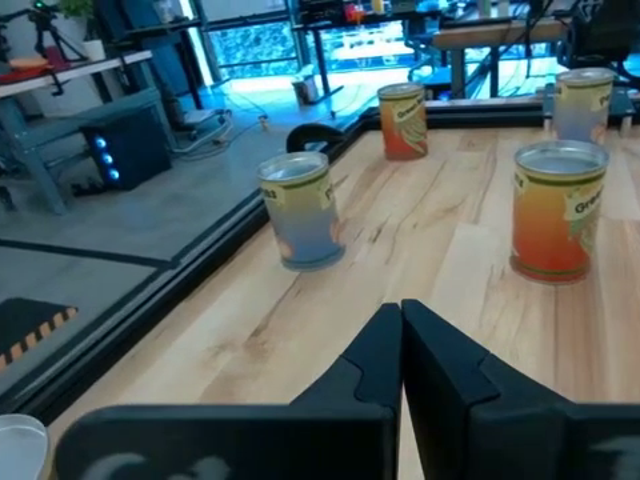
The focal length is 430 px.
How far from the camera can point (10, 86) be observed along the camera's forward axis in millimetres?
2619

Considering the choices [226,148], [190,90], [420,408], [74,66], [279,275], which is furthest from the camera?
[190,90]

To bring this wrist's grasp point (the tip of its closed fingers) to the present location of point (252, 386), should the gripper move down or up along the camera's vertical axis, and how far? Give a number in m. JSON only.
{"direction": "down", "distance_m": 0.084}

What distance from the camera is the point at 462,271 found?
14.88 inches

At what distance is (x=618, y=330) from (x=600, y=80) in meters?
0.348

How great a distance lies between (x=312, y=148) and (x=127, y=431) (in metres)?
0.687

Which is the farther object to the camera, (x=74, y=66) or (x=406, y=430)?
(x=74, y=66)

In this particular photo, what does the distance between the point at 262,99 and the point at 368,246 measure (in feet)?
15.602

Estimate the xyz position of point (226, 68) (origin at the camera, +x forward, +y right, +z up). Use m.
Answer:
(4.962, -1.045, 1.925)

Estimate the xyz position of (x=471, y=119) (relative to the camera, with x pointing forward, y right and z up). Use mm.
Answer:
(699, 252, 201)

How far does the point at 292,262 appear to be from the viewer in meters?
0.427

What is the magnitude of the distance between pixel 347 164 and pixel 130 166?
2927mm

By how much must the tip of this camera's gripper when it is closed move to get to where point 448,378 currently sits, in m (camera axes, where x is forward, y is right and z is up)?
(-0.043, 0.000, -0.001)

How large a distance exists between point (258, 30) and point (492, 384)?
5127mm

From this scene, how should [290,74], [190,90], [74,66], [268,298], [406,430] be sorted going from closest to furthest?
1. [406,430]
2. [268,298]
3. [74,66]
4. [190,90]
5. [290,74]

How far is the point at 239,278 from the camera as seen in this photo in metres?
0.438

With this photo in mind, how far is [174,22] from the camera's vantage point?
3.970 meters

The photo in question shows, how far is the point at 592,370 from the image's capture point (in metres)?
0.263

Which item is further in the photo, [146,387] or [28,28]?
[28,28]

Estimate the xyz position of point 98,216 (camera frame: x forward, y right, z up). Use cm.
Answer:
(286.8, -140.5, 14.8)

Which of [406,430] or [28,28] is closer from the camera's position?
[406,430]

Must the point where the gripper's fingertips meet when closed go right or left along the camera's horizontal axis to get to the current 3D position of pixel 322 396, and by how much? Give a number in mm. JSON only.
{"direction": "left", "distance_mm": 19}

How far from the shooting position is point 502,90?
2876 mm

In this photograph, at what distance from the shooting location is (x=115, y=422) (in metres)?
0.037

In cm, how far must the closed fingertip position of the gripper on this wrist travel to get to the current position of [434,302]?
25.5

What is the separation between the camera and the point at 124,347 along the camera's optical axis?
0.367m

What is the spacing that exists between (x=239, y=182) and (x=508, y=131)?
8.047 ft
